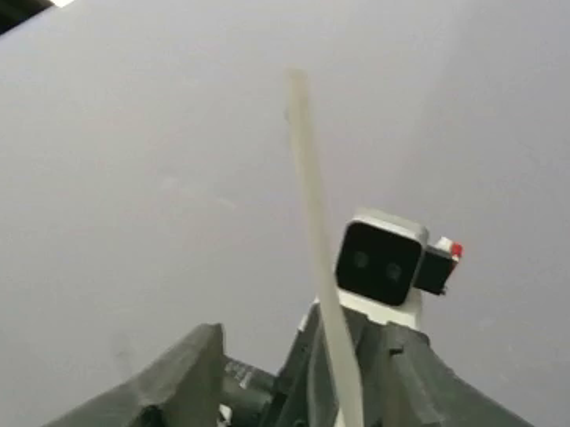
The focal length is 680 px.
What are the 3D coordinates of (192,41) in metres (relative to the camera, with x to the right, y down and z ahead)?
(-0.100, -0.187, 0.770)

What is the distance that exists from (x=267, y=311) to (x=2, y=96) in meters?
0.380

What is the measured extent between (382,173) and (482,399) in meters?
0.658

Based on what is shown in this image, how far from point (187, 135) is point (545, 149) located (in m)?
0.394

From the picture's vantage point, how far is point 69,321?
0.784m

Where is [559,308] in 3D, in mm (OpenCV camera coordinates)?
(305, 105, 728)

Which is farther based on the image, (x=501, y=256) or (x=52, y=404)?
(x=52, y=404)

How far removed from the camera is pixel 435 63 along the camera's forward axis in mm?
744

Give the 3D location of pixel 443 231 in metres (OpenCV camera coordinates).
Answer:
(0.175, 0.020, 0.741)

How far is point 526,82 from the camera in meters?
0.734

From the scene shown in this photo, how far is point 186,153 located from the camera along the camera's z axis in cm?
77.1

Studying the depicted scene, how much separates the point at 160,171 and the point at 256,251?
139 millimetres

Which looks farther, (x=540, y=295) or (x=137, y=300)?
(x=137, y=300)

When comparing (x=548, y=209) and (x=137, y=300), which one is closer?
(x=548, y=209)

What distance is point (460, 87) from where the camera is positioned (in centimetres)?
74.1

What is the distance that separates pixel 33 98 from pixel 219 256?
271 mm

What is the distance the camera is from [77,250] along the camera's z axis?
78.3 cm

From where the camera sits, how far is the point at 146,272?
0.776 metres

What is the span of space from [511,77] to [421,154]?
0.128 m

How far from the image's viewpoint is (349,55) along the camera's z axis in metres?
0.753

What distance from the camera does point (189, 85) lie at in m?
0.770
